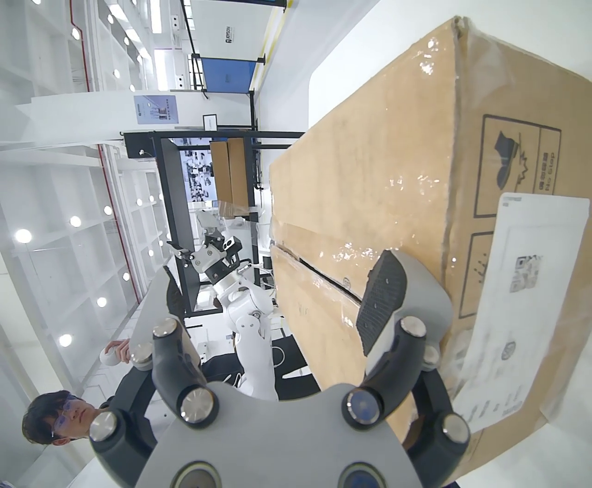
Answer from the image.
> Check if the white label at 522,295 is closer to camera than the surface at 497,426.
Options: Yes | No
Yes
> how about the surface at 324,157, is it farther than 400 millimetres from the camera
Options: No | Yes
No
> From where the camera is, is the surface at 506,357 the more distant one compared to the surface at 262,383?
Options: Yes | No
No
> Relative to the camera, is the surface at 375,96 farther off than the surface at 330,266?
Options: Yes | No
No
